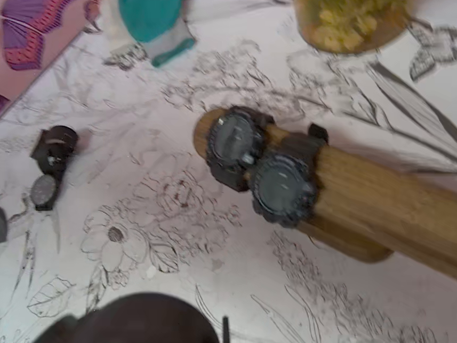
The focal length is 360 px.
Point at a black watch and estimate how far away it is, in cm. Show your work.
Position in the image: (285, 192)
Endpoints: (277, 223), (293, 133)
Size in pixels = sqrt((293 - 277)^2 + (223 - 133)^2) = 91 px
Actual size: about 6.6 cm
Distance = focal length * actual size / size in pixels = 360 * 6.6 / 91 = 26.1 cm
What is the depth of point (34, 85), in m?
0.596
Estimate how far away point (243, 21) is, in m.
0.521
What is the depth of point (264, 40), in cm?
48.9
